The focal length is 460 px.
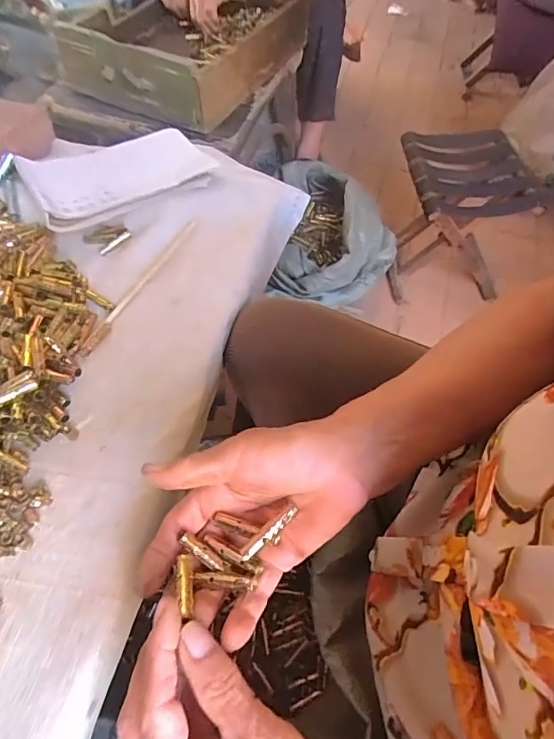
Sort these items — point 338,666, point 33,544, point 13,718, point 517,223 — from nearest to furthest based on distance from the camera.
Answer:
point 13,718
point 33,544
point 338,666
point 517,223

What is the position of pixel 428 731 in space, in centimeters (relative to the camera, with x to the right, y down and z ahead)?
(9.2, 22.2, 28.3)

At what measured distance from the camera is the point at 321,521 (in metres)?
0.281

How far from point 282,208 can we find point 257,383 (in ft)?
0.775

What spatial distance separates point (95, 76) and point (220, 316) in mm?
692

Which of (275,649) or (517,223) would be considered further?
(517,223)

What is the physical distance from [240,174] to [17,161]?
263 millimetres

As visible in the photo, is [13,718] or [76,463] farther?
[76,463]

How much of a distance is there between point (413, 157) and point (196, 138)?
0.501 metres

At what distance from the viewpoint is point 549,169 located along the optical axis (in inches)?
49.65

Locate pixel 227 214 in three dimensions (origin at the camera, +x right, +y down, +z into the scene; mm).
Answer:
(-57, -177, 531)

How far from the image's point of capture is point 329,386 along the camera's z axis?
436 millimetres

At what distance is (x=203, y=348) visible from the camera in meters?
0.425

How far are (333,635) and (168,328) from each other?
318 millimetres

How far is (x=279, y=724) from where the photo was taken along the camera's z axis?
21.9 centimetres

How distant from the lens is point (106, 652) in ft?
1.007

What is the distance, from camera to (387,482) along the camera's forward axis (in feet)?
0.944

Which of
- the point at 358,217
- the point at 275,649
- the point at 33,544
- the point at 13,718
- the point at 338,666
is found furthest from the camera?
the point at 358,217

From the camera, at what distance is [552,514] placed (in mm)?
188

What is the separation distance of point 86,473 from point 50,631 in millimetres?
109

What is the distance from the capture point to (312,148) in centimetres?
139.5

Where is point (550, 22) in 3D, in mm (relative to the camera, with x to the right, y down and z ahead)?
(921, -1168, 1559)

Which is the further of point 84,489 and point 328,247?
point 328,247
